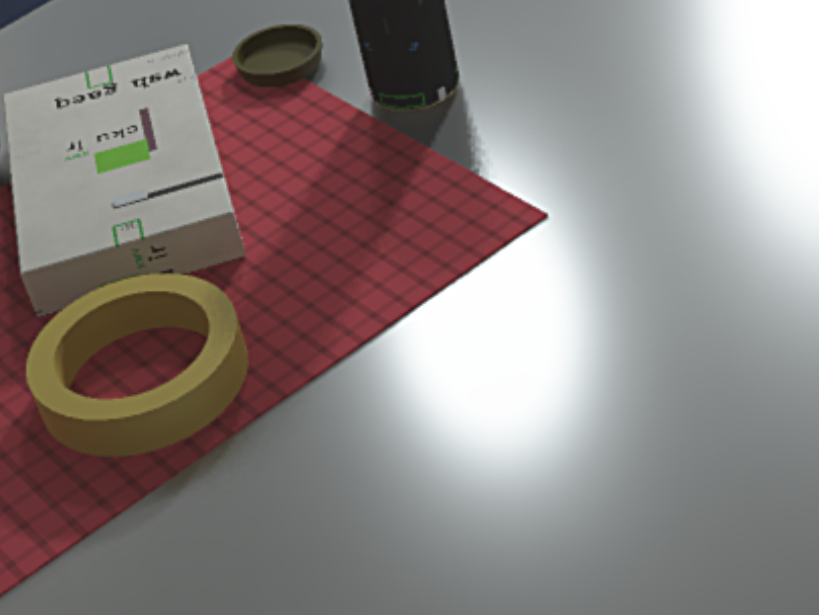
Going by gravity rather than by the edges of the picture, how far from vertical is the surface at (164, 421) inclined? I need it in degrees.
0°.
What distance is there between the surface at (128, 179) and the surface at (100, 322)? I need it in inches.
4 in.
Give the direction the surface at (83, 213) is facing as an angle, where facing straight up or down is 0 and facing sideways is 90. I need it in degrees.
0°.
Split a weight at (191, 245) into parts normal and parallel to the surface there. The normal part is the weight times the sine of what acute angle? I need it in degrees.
0°.
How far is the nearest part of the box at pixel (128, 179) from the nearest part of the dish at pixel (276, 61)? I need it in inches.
1 in.
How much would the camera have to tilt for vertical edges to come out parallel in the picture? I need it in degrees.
40°.
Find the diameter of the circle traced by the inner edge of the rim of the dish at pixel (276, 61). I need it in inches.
2 in.
